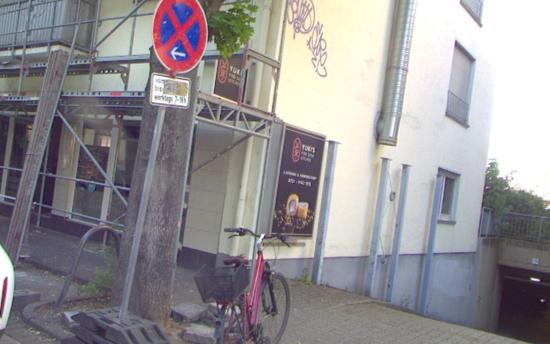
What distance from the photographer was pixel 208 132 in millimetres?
8387

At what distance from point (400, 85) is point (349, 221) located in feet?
8.91

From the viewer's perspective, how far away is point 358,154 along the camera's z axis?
10.3 metres

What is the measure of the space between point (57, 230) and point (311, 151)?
17.8ft

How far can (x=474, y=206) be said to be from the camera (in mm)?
17022

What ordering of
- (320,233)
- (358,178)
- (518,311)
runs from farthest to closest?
(518,311)
(358,178)
(320,233)

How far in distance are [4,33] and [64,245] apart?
4789mm

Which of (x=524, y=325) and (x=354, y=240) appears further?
(x=524, y=325)

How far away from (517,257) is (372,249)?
1244cm

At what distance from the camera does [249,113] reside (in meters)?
6.72

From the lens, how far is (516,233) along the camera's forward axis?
71.1ft

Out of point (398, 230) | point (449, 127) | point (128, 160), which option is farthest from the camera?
point (449, 127)

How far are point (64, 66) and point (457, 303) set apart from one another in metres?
13.3

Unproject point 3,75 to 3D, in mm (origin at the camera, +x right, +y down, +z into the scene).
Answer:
(-5753, -1978, 11071)

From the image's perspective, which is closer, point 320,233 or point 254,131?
point 254,131

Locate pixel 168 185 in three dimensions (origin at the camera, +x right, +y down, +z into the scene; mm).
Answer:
(-1010, 125, 5053)

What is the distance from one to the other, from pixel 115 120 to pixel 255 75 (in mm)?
3254

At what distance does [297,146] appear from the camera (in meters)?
8.05

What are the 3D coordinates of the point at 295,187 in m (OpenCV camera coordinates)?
(0.30, 0.22, 8.14)

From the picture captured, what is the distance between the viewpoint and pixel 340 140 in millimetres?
9692

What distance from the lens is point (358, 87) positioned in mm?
10039

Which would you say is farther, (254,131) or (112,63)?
(112,63)

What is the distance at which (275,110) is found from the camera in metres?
7.19
